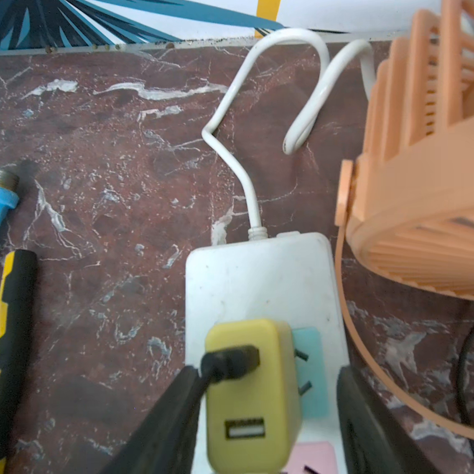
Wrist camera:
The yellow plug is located 1.1 centimeters from the end effector's fingertips.
